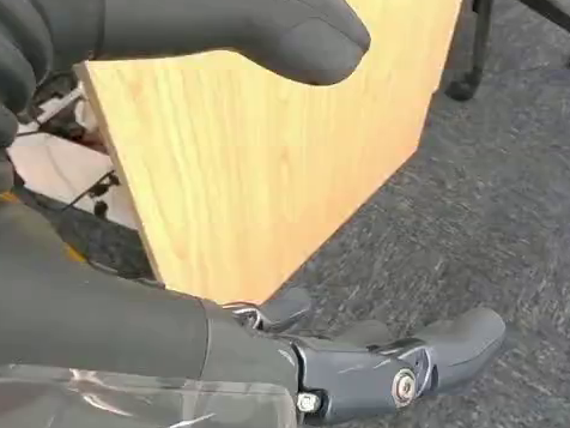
Work out how far the spot at pixel (553, 234) is from the spot at pixel (113, 253).
1. 1474 mm 2. 762 mm 3. 394 mm
Answer: 2.
Work out how far the spot at pixel (444, 306) is from the spot at pixel (229, 101).
1. 346 mm 2. 762 mm 3. 234 mm 4. 514 mm
Answer: 4.
Work out how far the spot at pixel (479, 193) is from the spot at pixel (96, 85).
1. 766 mm 2. 356 mm
Answer: 1.
What's the depth of the spot at pixel (96, 85) in this frame?
1. 368 mm 2. 617 mm
Answer: 1.
